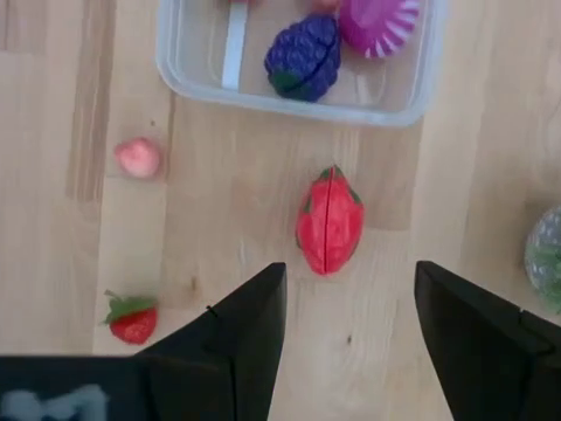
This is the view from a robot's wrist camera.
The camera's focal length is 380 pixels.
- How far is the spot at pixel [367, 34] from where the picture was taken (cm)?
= 24.0
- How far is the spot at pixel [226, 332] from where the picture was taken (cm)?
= 6.6
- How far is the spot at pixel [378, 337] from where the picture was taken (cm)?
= 30.0
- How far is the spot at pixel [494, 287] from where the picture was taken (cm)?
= 29.5
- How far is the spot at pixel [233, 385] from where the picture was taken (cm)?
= 6.1
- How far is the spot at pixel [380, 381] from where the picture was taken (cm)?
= 30.4
